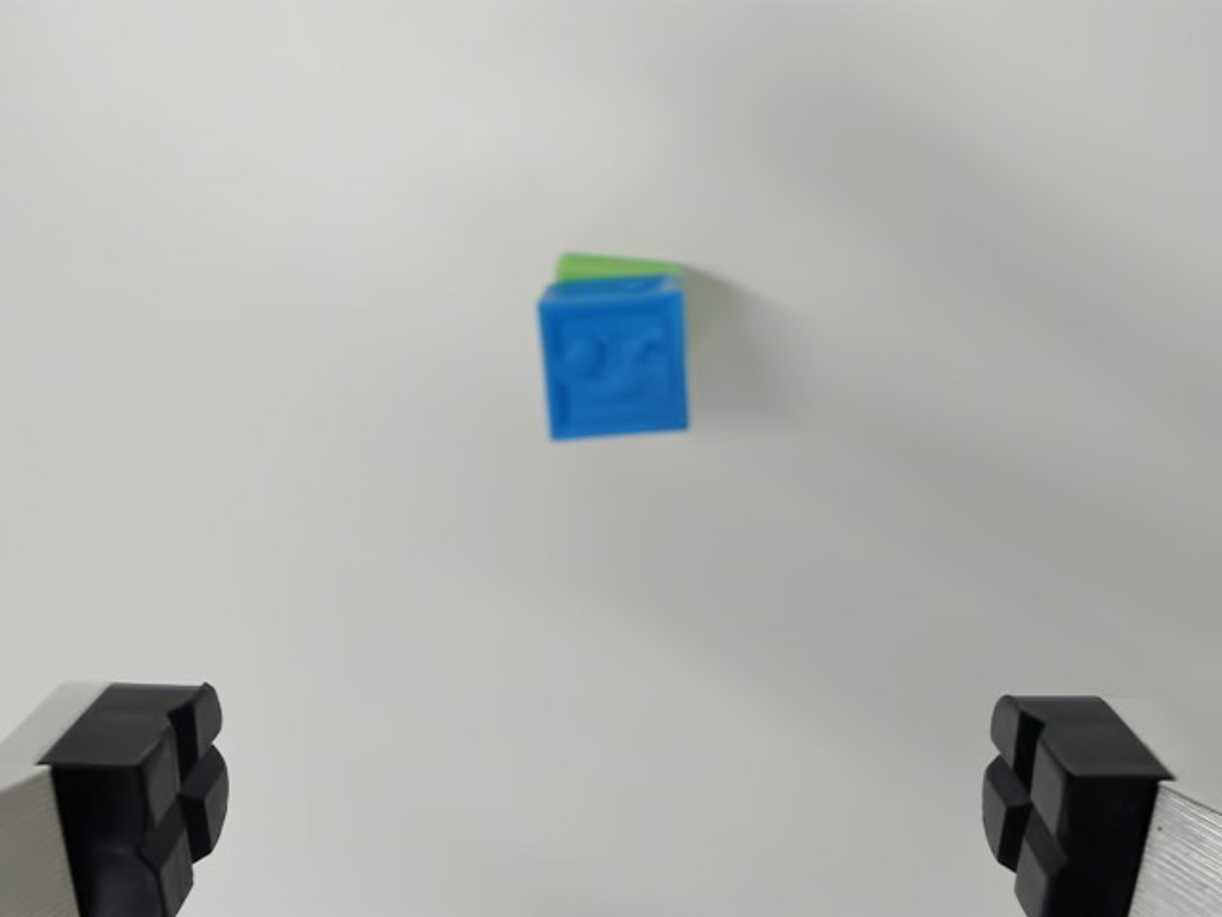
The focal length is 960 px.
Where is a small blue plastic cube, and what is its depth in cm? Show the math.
Pixel: (613, 333)
Edges: (609, 280), (621, 433)
Size in the image = √((621 - 609)² + (433 - 280)²) = 153 px
Real size ≈ 6.1 cm
Distance = focal length × real size / size in the image = 960 × 6.1 / 153 = 38.3 cm
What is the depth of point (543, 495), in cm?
48.7
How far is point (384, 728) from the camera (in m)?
0.524
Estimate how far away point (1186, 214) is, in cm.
44.9
